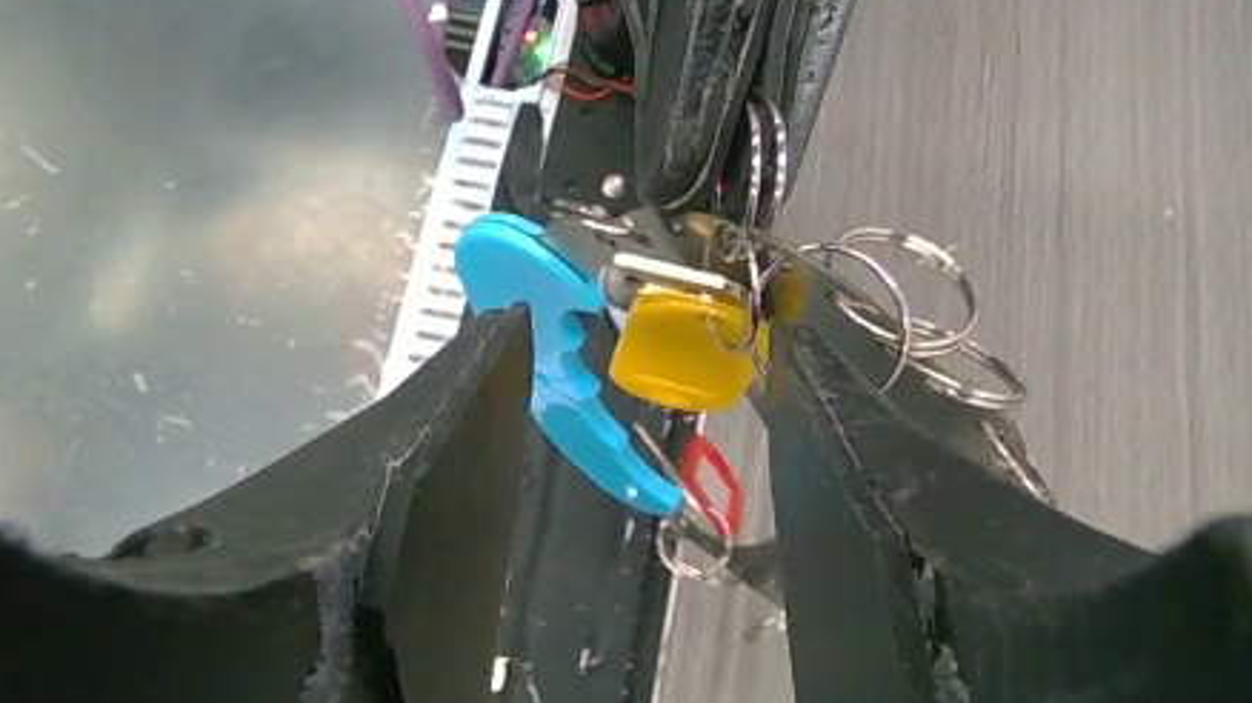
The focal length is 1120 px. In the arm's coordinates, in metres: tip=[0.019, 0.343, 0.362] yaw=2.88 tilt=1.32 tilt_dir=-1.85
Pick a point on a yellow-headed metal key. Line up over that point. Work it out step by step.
Yellow-headed metal key: at (690, 355)
Going straight down, the gripper lands at: (638, 367)
Gap right in the image ≈ 0.007 m
Gap up in the image ≈ 0.001 m
Image right, in the arm's axes = (cos(yaw), sin(yaw)) = (cos(2.88), sin(2.88)) = (-0.966, 0.259)
Image up, in the arm's axes = (-sin(yaw), cos(yaw)) = (-0.259, -0.966)
Move = gap right · image right + gap up · image up = 0.007 · (-0.966, 0.259) + 0.001 · (-0.259, -0.966) = (-0.007, 0.001) m
Target = tip + move = (0.019, 0.343) + (-0.007, 0.001) = (0.012, 0.344) m
Length of the move = √((-0.007)² + 0.001²) = 0.007 m
Lined up to begin with (within 0.02 m)? 0.007 < 0.02, so yes
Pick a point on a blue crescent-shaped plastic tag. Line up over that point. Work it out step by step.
Blue crescent-shaped plastic tag: at (510, 264)
Going straight down, the gripper lands at: (638, 367)
Gap right in the image ≈ -0.021 m
Gap up in the image ≈ 0.029 m
Image right, in the arm's axes = (cos(yaw), sin(yaw)) = (cos(2.88), sin(2.88)) = (-0.966, 0.259)
Image up, in the arm's axes = (-sin(yaw), cos(yaw)) = (-0.259, -0.966)
Move = gap right · image right + gap up · image up = -0.021 · (-0.966, 0.259) + 0.029 · (-0.259, -0.966) = (0.013, -0.033) m
Target = tip + move = (0.019, 0.343) + (0.013, -0.033) = (0.032, 0.310) m
Length of the move = √(0.013² + (-0.033)²) = 0.035 m
Lined up to begin with (within 0.02 m)? 0.035 ≥ 0.02, so no
